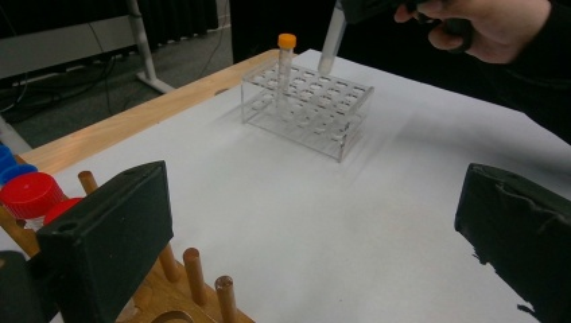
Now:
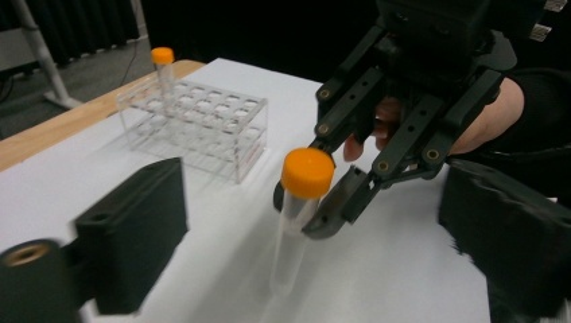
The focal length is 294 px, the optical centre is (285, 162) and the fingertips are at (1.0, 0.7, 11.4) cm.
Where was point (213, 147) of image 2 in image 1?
[320, 126]
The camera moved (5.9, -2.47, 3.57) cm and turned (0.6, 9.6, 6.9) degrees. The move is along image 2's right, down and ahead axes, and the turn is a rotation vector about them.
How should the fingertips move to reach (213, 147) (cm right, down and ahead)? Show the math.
Same point in image 1: (320, 126)
Lens distortion: small
Corrected for the turn = (320, 126) rotated by (-0.6, -9.6, -6.9) degrees = (266, 128)
Shift in x = 266 - 213 = 53 px
Pixels from centre = 266 - 285 = -19 px
Depth = (focal length * move right - pixels from centre * move ahead) / shift = (294 * 5.9 - (-19) * 3.57) / 53 = (1734.6 - (-67.83)) / 53 = 1802.43 / 53 = 34.0 cm
Right of the camera = (x - centre x) * depth / focal length = (213 - 285) * 34.0 / 294 = -8.3 cm
Down from the camera = (y - centre y) * depth / focal length = (147 - 162) * 34.0 / 294 = -1.7 cm
Offset = (right, down, depth) - fingertips = (-8.3, -1.7, 34.0) - (1.0, 0.7, 11.4) = (-9.3, -2.4, 22.6) cm
Between the fingers? no
